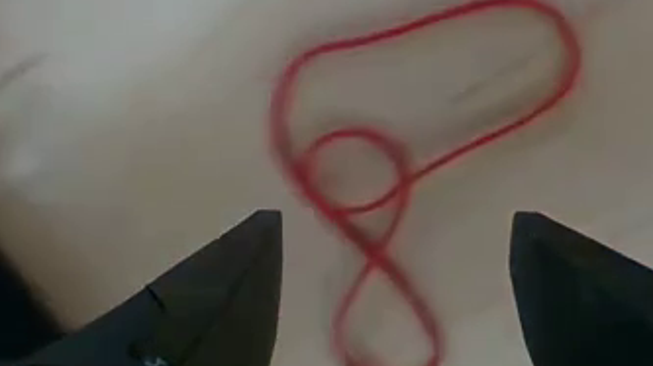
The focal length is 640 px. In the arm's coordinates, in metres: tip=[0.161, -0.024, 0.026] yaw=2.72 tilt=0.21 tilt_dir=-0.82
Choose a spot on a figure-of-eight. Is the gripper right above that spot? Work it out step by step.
Figure-of-eight: at (402, 171)
Going straight down, the gripper lands at: (398, 161)
Offset right in the image ≈ 0.001 m
Offset up in the image ≈ -0.002 m
Image right, in the arm's axes = (cos(yaw), sin(yaw)) = (cos(2.72), sin(2.72)) = (-0.912, 0.409)
Image up, in the arm's axes = (-sin(yaw), cos(yaw)) = (-0.409, -0.912)
Move = offset right × image right + offset up × image up = 0.001 × (-0.912, 0.409) + (-0.002) × (-0.409, -0.912) = (0.000, 0.002) m
Target = tip + move = (0.161, -0.024) + (0.000, 0.002) = (0.161, -0.022) m
Distance to move = √(0.000² + 0.002²) = 0.002 m
Lined up (within 0.02 m)? 0.002 < 0.02, so yes
